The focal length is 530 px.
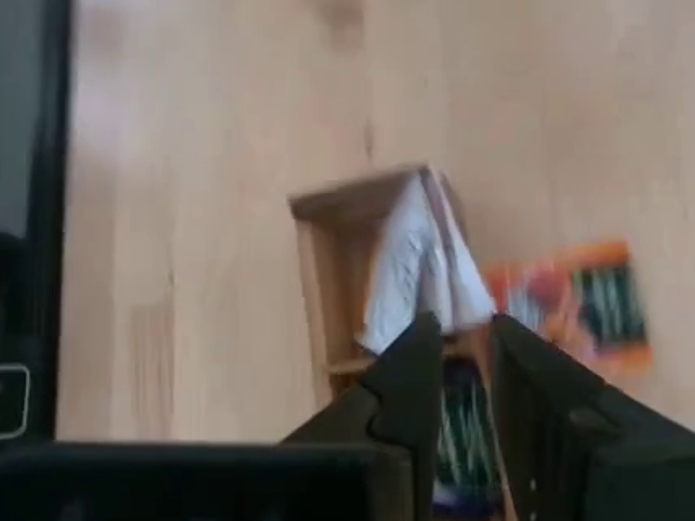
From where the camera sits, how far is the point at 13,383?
1.154 feet

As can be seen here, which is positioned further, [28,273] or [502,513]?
[28,273]

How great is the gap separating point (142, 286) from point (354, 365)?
180 mm

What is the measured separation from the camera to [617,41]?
26.3 cm

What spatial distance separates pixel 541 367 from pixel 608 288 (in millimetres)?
193

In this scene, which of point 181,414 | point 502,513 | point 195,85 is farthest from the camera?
point 195,85

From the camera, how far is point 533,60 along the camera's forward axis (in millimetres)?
279

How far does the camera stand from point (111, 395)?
1.156ft

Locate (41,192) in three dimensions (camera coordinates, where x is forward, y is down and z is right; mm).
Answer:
(402, -49, -216)

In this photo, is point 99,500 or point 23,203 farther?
point 23,203

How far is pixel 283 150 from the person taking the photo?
1.089 ft

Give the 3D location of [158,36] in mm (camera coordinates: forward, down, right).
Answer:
(387, -158, -131)

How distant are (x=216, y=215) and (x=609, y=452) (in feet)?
1.026

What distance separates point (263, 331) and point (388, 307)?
107 millimetres

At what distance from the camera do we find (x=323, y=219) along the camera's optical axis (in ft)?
0.870

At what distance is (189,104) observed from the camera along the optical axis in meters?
0.367

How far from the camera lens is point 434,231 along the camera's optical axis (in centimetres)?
21.3

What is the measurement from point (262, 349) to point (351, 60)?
18.2cm

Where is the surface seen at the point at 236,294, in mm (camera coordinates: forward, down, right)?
(329, 21, -66)

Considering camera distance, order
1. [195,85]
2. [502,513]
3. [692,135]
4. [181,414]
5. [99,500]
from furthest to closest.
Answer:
[195,85], [181,414], [692,135], [502,513], [99,500]

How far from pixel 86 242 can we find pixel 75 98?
0.112 m

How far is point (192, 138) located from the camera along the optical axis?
0.361m
